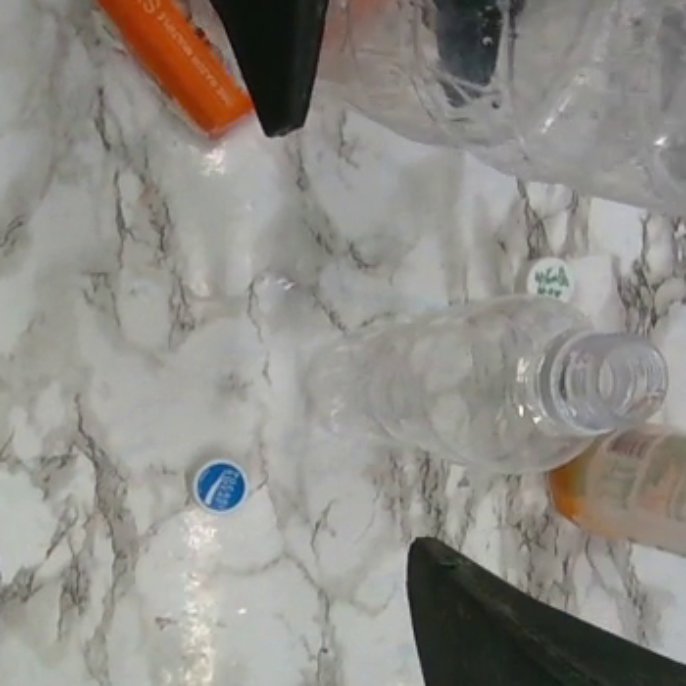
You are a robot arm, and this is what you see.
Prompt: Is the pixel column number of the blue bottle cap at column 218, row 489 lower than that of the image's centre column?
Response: Yes.

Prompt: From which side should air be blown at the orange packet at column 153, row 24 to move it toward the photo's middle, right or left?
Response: Left.

